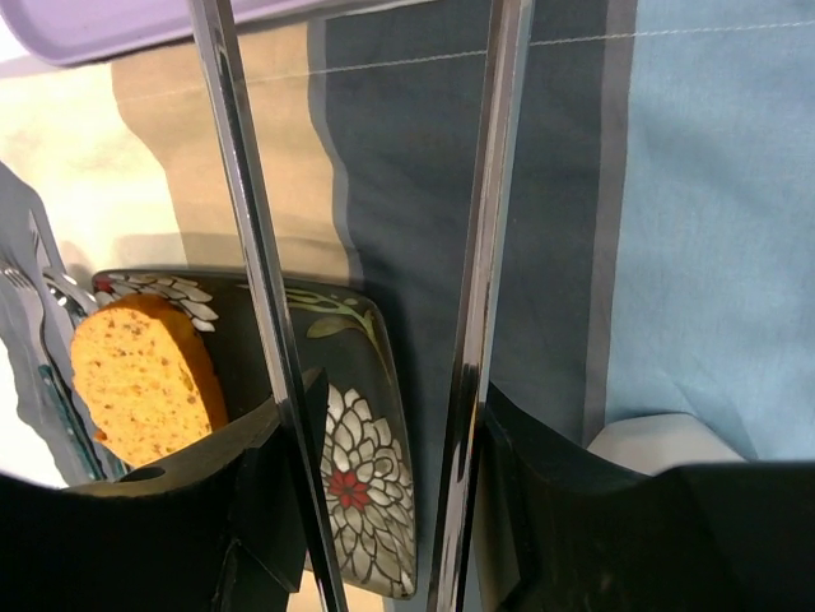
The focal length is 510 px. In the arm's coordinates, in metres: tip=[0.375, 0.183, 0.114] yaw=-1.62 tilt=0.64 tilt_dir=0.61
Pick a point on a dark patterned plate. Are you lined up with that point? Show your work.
Dark patterned plate: at (340, 332)
Spot straight below the gripper: (472, 294)
Gap right in the picture ~ -0.064 m
Gap up in the picture ~ -0.026 m
Picture right, in the arm's axes = (cos(yaw), sin(yaw)) = (cos(-1.62), sin(-1.62)) = (-0.049, -0.999)
Picture up, in the arm's axes = (-sin(yaw), cos(yaw)) = (0.999, -0.049)
Move = gap right * picture right + gap up * picture up = -0.064 * (-0.049, -0.999) + (-0.026) * (0.999, -0.049) = (-0.023, 0.065) m
Target = tip + move = (0.375, 0.183) + (-0.023, 0.065) = (0.352, 0.248) m
Length of the move = sqrt((-0.023)**2 + 0.065**2) = 0.069 m
Lined up (within 0.02 m)? 0.069 >= 0.02, so no
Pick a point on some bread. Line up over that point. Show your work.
Bread: at (145, 381)
Spot straight below the gripper: (472, 294)
Gap right in the picture ~ -0.177 m
Gap up in the picture ~ -0.065 m
Picture right, in the arm's axes = (cos(yaw), sin(yaw)) = (cos(-1.62), sin(-1.62)) = (-0.049, -0.999)
Picture up, in the arm's axes = (-sin(yaw), cos(yaw)) = (0.999, -0.049)
Move = gap right * picture right + gap up * picture up = -0.177 * (-0.049, -0.999) + (-0.065) * (0.999, -0.049) = (-0.056, 0.180) m
Target = tip + move = (0.375, 0.183) + (-0.056, 0.180) = (0.319, 0.363) m
Length of the move = sqrt((-0.056)**2 + 0.180**2) = 0.189 m
Already lined up (within 0.02 m)? 0.189 >= 0.02, so no
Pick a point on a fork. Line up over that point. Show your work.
Fork: at (27, 292)
Spot straight below the gripper: (472, 294)
Gap right in the picture ~ -0.326 m
Gap up in the picture ~ -0.041 m
Picture right, in the arm's axes = (cos(yaw), sin(yaw)) = (cos(-1.62), sin(-1.62)) = (-0.049, -0.999)
Picture up, in the arm's axes = (-sin(yaw), cos(yaw)) = (0.999, -0.049)
Move = gap right * picture right + gap up * picture up = -0.326 * (-0.049, -0.999) + (-0.041) * (0.999, -0.049) = (-0.025, 0.328) m
Target = tip + move = (0.375, 0.183) + (-0.025, 0.328) = (0.350, 0.511) m
Length of the move = sqrt((-0.025)**2 + 0.328**2) = 0.329 m
Already lined up (within 0.02 m)? 0.329 >= 0.02, so no
